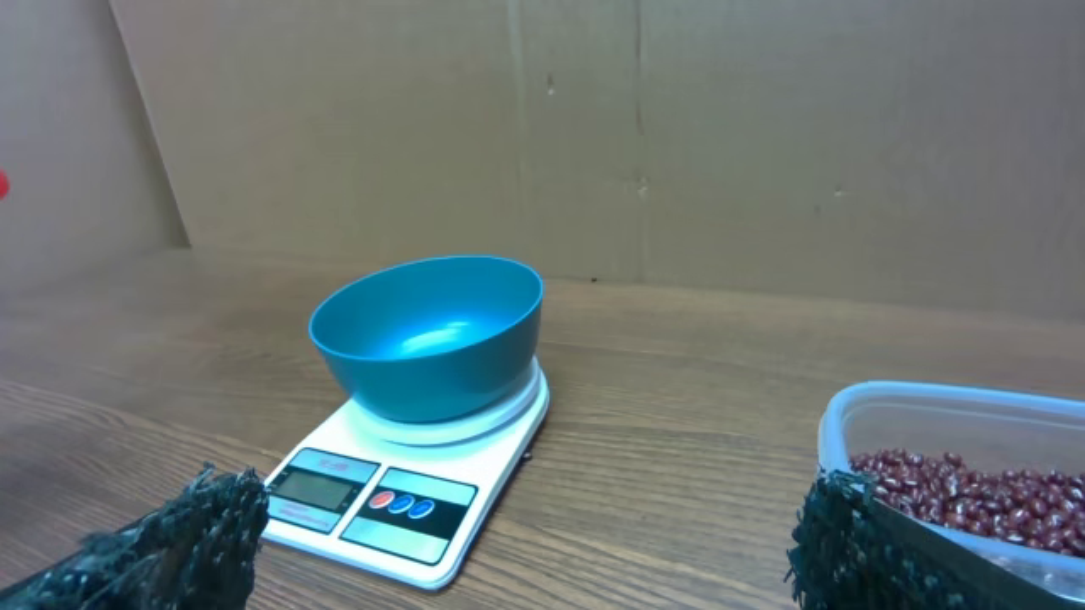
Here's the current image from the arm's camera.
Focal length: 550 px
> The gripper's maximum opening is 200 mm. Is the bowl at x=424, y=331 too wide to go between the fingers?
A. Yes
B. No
B
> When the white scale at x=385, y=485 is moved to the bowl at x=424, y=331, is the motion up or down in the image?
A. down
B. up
B
